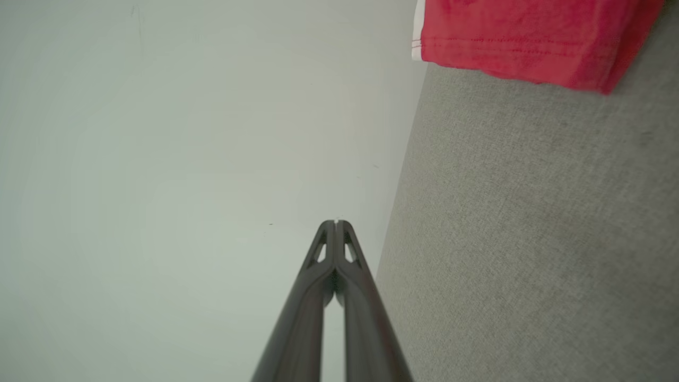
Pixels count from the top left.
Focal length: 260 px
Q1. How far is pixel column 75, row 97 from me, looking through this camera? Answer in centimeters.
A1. That's 40.2 centimeters.

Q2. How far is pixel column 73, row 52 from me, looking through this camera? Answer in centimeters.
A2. That's 38.5 centimeters.

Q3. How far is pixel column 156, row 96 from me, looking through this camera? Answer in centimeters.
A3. That's 39.6 centimeters.

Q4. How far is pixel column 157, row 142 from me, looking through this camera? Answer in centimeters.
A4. That's 41.5 centimeters.

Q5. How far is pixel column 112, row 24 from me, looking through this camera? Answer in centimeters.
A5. That's 37.4 centimeters.

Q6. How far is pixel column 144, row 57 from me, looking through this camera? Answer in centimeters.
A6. That's 38.3 centimeters.

